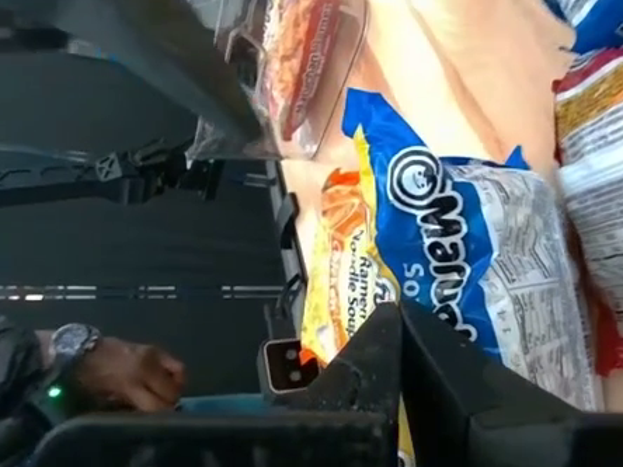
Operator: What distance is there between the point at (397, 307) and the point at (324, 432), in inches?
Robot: 3
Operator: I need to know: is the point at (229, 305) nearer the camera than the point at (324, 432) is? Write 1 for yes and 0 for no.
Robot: 0
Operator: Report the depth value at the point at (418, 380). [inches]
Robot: 3
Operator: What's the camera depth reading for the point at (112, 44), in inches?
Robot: 5
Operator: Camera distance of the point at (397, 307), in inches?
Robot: 4
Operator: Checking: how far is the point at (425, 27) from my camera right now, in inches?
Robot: 11
